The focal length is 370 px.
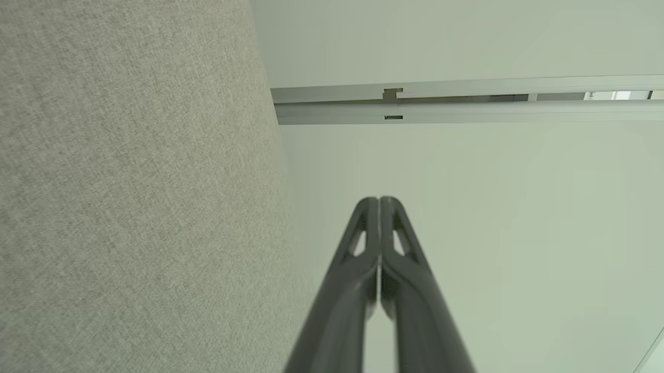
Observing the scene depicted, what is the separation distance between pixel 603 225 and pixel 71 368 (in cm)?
96.3

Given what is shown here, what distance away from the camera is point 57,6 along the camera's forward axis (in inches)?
6.26

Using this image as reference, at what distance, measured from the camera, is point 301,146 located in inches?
30.34

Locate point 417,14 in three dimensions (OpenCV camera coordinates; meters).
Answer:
(0.144, -0.288, 0.596)

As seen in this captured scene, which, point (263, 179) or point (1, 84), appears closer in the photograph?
point (1, 84)

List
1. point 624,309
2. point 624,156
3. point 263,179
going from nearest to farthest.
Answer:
point 263,179
point 624,156
point 624,309

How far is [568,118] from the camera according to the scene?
65.6 cm

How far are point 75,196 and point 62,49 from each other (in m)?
0.06

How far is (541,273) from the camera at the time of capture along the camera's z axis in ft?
2.89

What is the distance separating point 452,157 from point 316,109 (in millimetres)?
294

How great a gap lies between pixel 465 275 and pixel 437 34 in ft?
1.98

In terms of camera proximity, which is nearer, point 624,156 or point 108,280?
point 108,280

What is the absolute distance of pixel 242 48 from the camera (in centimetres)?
33.0

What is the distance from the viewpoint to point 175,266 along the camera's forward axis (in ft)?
0.76

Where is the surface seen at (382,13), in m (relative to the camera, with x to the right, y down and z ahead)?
(0.087, -0.291, 0.603)

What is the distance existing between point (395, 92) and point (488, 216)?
0.37m

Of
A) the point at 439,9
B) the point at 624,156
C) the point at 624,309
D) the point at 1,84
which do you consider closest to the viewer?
the point at 1,84

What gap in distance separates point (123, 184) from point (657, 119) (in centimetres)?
86.3

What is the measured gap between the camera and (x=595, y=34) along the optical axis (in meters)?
0.57

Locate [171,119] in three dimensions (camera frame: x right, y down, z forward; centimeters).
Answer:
(-9.5, -4.1, 22.9)

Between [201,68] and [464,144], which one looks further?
[464,144]

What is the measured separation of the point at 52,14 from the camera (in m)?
0.16

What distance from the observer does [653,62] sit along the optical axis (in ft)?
1.89
